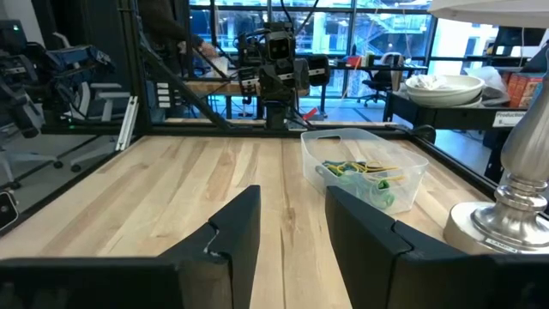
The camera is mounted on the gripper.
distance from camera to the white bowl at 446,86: 124 cm
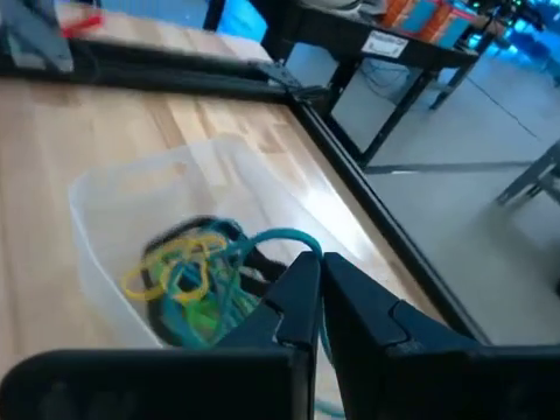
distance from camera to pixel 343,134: 188 cm
